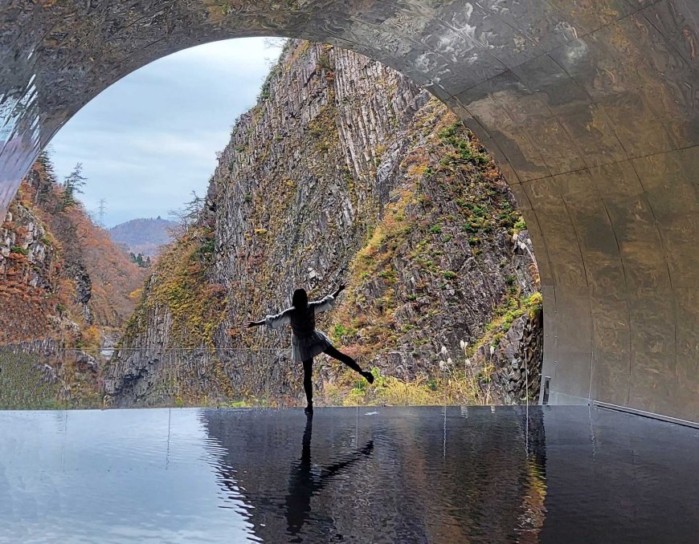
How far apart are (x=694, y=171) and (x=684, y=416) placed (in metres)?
2.77

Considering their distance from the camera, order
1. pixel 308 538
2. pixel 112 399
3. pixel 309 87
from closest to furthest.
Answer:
pixel 308 538
pixel 112 399
pixel 309 87

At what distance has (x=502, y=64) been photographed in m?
7.63

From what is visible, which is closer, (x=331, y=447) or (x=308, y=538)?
(x=308, y=538)

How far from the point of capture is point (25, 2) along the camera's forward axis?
4.41 metres

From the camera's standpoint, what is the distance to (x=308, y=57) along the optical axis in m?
32.3

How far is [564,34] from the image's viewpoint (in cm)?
660

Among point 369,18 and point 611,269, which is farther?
point 611,269

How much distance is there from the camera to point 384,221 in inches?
830

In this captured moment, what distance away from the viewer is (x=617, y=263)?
346 inches

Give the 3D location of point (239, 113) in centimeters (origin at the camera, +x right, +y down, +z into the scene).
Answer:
(-679, -975, 4347)

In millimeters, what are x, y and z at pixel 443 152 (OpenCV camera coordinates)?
(2707, -3450, 20453)

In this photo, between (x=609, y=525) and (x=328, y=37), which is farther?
(x=328, y=37)

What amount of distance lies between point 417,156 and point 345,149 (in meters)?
6.88

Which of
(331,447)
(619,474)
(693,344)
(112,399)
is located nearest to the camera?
(619,474)

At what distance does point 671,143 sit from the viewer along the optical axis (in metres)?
6.89

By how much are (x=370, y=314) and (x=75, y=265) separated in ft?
92.7

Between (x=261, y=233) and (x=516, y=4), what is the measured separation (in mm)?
28418

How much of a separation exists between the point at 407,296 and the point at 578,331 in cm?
905

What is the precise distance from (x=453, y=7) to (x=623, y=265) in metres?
3.96

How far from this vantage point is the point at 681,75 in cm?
614

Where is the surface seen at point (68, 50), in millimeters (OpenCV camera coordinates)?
(-2211, -1743, 5570)

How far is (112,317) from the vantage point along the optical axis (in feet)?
156
